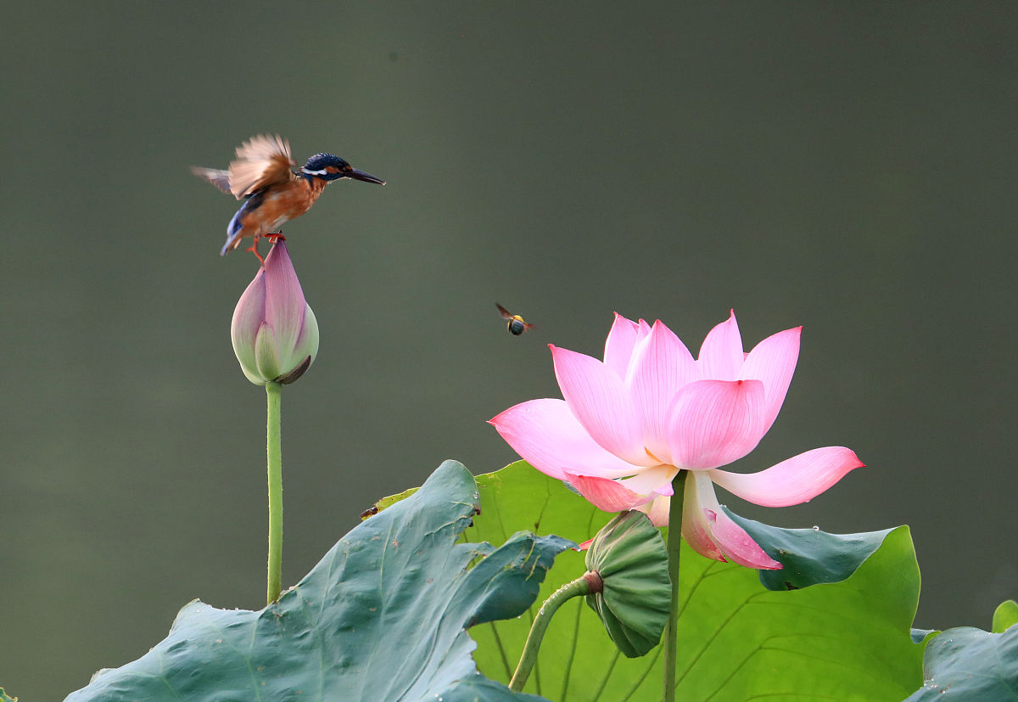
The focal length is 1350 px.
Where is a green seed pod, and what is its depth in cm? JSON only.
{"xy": [631, 581], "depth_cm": 88.7}
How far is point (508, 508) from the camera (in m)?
1.15
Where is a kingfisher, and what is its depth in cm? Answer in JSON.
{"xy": [273, 186], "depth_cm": 118.1}
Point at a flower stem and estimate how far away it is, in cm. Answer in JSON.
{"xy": [275, 492], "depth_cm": 108.3}
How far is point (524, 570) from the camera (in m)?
0.89
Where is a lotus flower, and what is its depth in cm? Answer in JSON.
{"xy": [673, 430], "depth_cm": 91.0}
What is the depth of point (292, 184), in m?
1.19
